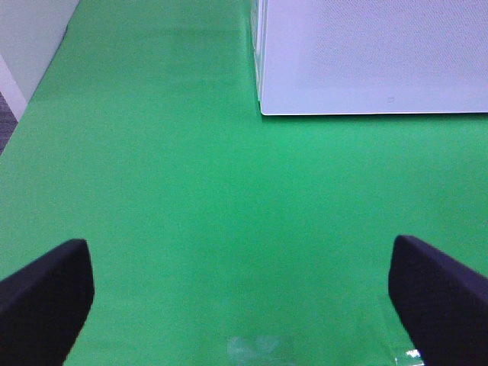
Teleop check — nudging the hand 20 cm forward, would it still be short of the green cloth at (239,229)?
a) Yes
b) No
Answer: a) Yes
